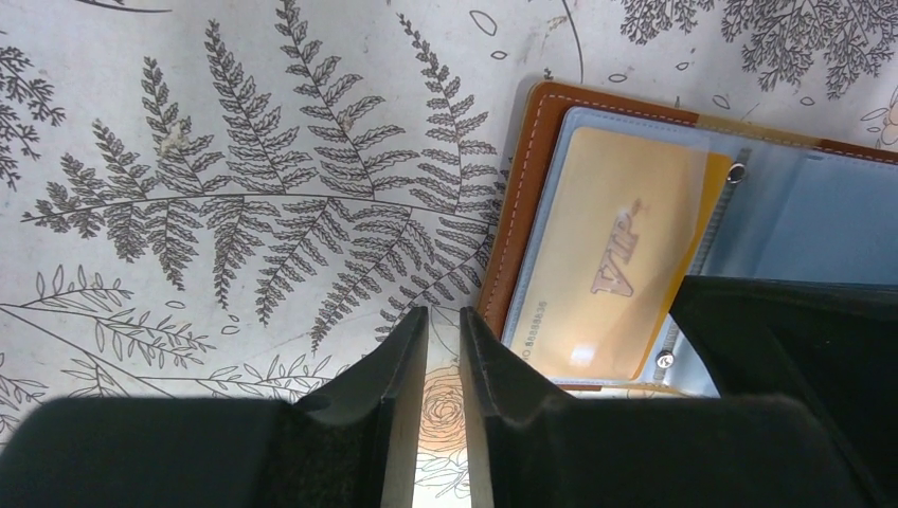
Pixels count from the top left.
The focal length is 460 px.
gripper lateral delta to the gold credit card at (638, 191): 5.8 centimetres right
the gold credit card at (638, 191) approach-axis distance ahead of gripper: 2.2 centimetres
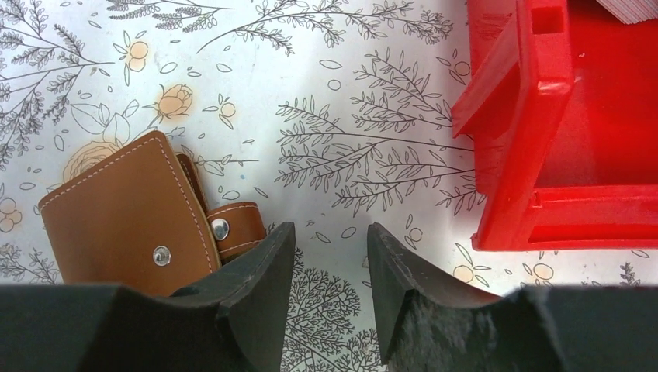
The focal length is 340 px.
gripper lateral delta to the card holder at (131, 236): 8.8 centimetres left
